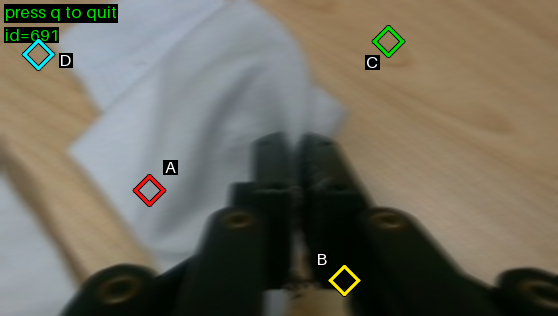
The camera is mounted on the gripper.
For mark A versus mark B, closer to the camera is mark B.
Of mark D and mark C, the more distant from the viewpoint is mark C.
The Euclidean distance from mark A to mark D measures 89 mm.
